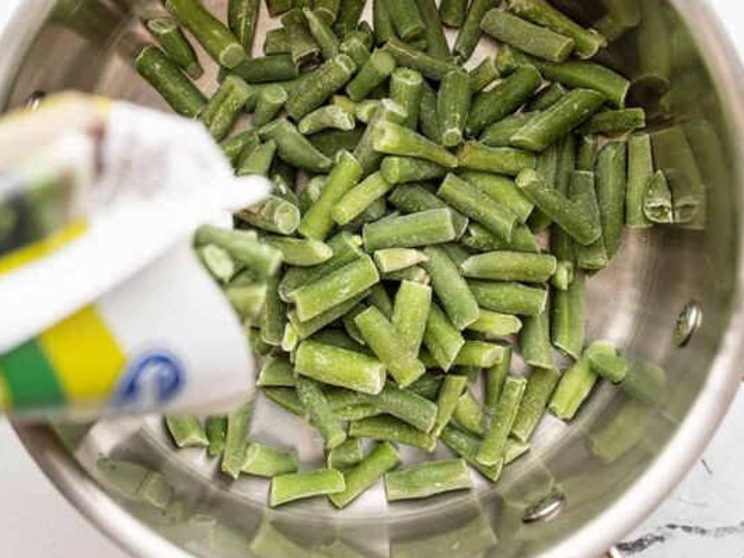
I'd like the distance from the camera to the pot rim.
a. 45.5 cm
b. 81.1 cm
a
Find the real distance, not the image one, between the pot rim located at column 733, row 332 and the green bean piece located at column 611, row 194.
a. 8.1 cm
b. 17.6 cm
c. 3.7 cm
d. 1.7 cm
a
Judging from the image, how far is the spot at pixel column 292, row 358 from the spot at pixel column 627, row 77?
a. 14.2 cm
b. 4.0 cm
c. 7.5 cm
a
